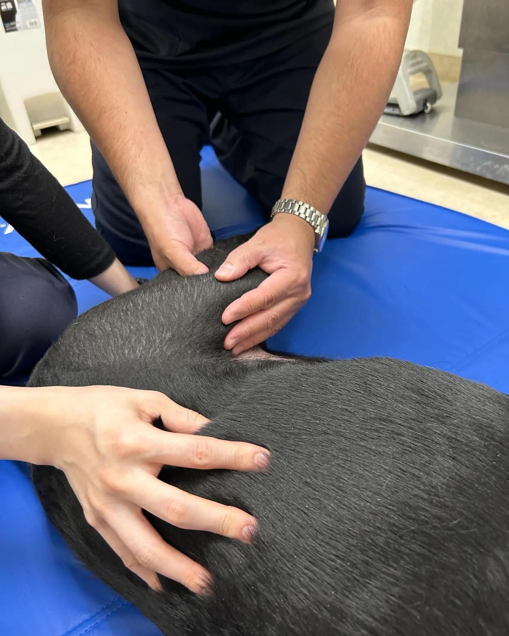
What's the depth of the silver wristwatch in this frame in inches?
31.0 in, roughly.
